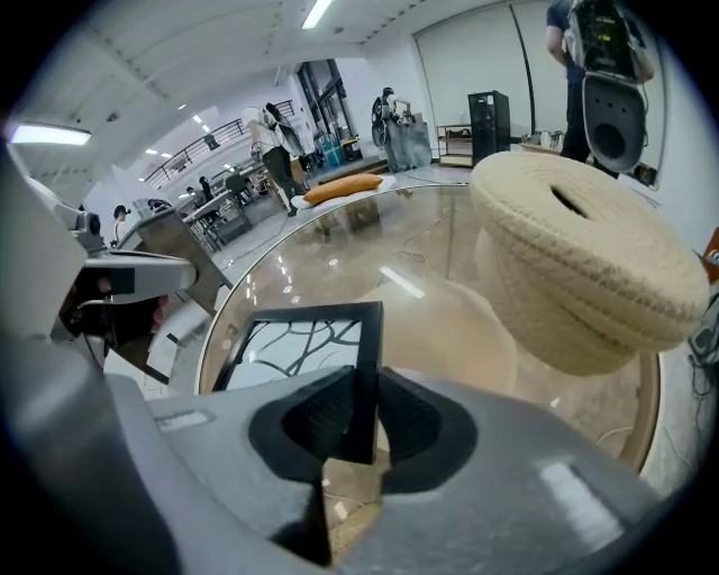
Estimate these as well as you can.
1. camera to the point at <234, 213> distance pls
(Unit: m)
In this image, the depth of the point at <234, 213> is roughly 2.712 meters.
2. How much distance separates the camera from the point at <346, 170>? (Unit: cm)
In this image, the depth of the point at <346, 170> is roughly 307.2 centimeters.
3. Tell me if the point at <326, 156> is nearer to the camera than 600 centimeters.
yes
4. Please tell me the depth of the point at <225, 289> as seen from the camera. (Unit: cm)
The z-distance from the camera to the point at <225, 289> is 133.1 centimeters.
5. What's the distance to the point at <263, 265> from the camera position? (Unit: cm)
From where the picture was taken, the point at <263, 265> is about 33.1 centimeters away.
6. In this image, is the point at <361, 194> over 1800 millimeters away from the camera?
no
